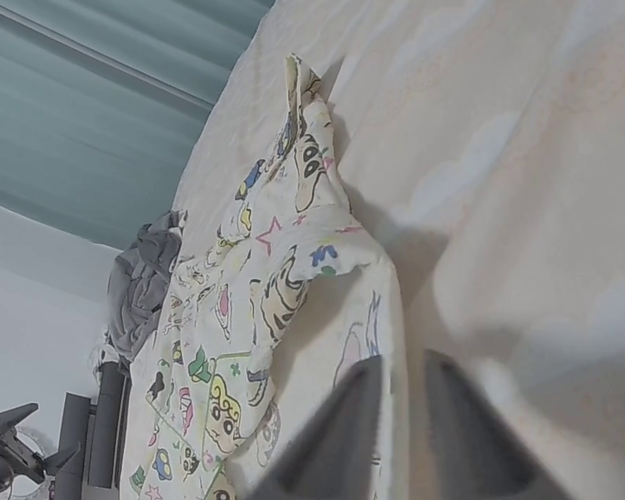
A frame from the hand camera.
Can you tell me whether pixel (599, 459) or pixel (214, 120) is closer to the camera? Pixel (599, 459) is closer to the camera.
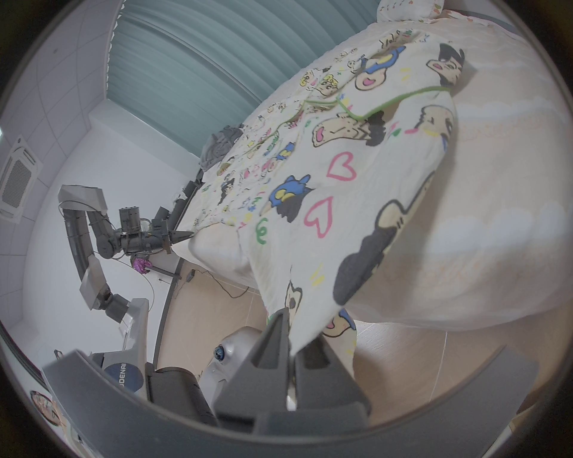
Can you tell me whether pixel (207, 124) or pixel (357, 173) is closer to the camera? Pixel (357, 173) is closer to the camera.
